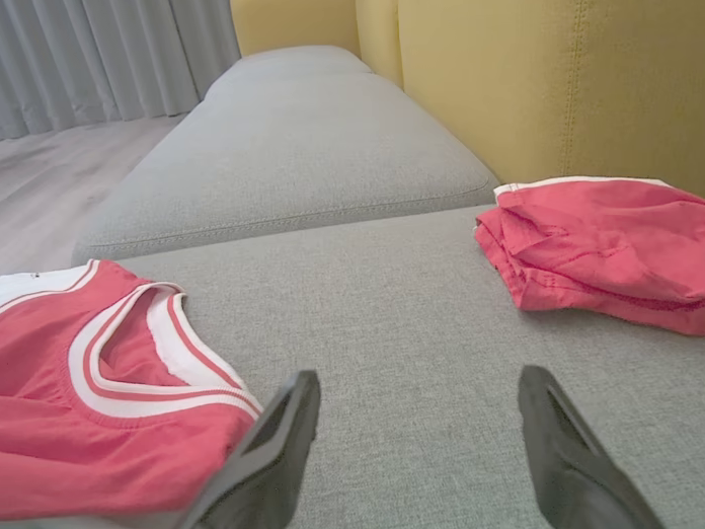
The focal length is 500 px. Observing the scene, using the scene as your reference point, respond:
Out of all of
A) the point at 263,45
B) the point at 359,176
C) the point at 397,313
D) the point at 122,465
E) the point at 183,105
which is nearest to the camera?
the point at 122,465

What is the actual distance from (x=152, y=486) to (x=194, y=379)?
6.2 centimetres

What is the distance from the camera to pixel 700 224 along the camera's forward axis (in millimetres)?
308

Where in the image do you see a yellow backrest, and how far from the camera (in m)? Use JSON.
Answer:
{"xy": [594, 61], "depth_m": 0.530}

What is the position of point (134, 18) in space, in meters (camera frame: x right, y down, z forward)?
(-1.294, -1.456, 3.389)

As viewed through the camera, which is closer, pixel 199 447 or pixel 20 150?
pixel 199 447

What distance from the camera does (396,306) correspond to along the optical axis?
0.989 feet

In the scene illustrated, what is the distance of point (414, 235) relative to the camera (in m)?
0.41

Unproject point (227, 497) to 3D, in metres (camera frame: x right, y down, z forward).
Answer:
(-0.019, 0.035, 0.074)

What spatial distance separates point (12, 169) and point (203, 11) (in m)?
1.49

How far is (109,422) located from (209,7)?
3.65 metres

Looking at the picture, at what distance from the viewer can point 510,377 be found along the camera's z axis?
0.763ft

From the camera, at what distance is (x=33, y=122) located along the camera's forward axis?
3.58 meters

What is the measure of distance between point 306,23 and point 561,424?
111.13 inches

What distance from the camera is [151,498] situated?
0.18 m

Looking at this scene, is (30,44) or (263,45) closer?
(263,45)

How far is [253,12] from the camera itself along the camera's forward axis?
8.695ft

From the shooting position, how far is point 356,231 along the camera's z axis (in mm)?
439
